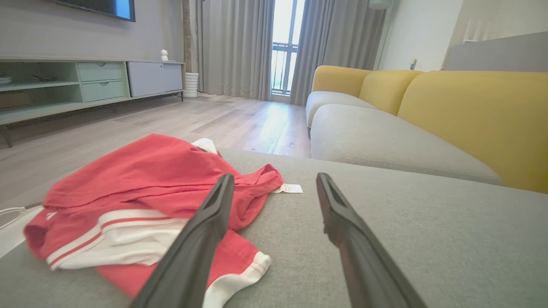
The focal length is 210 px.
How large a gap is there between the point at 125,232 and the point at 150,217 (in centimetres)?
2.4

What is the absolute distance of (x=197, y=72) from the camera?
11.688 feet

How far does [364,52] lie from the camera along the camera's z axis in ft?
10.535

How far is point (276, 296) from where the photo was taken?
7.24 inches

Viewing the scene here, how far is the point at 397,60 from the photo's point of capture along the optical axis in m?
2.405

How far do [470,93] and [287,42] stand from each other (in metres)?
3.152

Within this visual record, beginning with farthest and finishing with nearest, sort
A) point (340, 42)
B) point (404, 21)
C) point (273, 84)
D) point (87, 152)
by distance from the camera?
1. point (273, 84)
2. point (340, 42)
3. point (404, 21)
4. point (87, 152)

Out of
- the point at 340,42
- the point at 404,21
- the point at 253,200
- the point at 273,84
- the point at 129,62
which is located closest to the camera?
the point at 253,200

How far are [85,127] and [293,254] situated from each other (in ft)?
6.571

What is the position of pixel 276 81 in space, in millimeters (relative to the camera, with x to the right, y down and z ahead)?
(44, -1456, 3726)

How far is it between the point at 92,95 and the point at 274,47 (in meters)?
2.807

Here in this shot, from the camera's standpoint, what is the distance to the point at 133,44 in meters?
2.249

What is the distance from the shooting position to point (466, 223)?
0.289 meters

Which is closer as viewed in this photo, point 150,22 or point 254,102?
point 150,22

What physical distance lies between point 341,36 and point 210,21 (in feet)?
6.837

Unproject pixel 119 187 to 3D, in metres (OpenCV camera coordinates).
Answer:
(-0.156, 0.025, 0.207)

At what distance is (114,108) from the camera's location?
6.579 feet

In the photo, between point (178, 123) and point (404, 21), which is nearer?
point (178, 123)

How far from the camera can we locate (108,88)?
169.7 cm

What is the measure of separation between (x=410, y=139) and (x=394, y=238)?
2.308 feet

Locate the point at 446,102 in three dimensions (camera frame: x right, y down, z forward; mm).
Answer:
(879, -312, 1032)

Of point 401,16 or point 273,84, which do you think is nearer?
point 401,16

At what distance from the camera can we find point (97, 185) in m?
0.224
